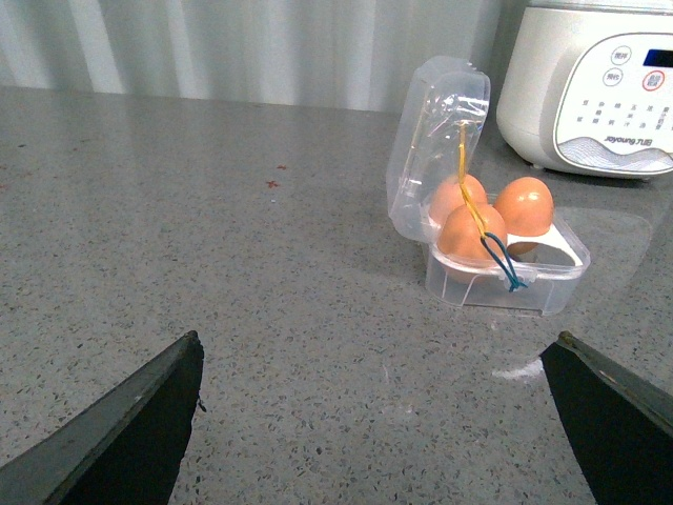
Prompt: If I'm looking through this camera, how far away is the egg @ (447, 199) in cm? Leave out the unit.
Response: 27.5

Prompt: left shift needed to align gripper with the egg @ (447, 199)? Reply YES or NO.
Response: NO

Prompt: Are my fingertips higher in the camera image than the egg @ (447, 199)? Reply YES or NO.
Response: NO

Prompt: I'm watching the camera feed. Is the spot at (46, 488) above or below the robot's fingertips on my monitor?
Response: below

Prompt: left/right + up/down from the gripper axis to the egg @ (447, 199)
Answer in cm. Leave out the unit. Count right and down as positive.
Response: (6.5, 3.4)

